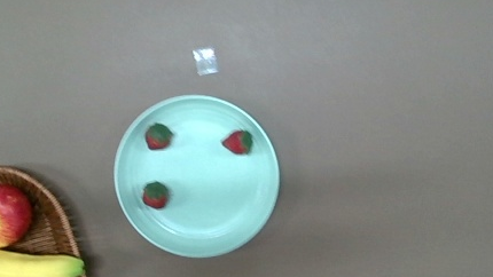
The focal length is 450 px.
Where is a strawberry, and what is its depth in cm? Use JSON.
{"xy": [237, 142], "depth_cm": 52.4}
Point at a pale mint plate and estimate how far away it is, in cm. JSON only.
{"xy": [220, 205], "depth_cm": 55.9}
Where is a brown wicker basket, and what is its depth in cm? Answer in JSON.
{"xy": [49, 236], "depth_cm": 56.9}
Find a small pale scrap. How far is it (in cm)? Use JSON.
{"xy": [204, 56], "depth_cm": 54.3}
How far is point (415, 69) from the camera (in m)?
0.535
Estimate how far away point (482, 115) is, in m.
0.539
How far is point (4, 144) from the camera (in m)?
0.566
